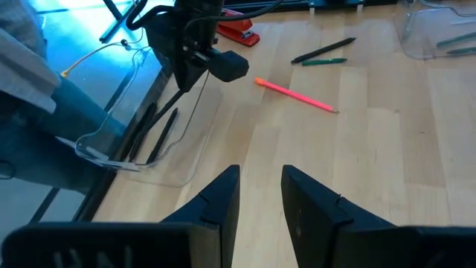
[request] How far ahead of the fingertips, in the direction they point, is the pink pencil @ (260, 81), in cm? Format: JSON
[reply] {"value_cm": 41.3}
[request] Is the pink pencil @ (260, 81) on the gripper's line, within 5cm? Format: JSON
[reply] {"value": true}
